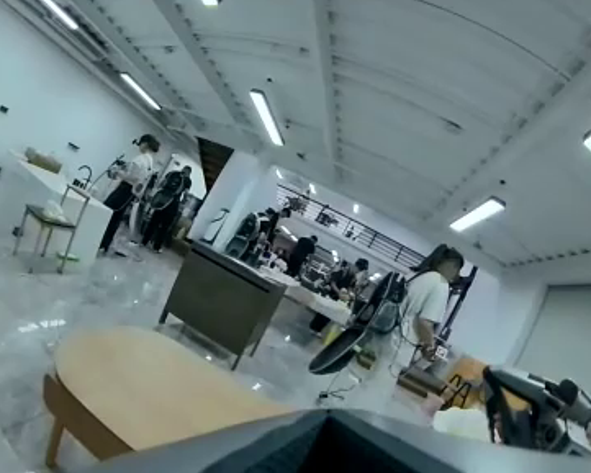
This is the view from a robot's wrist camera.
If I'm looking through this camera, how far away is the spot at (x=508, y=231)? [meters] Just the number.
2.95
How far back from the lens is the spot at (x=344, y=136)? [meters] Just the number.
3.40
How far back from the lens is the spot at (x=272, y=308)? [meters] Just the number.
1.96
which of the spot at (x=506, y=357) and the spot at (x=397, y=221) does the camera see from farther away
spot at (x=397, y=221)
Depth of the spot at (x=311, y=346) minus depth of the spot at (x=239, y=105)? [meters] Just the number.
-0.83
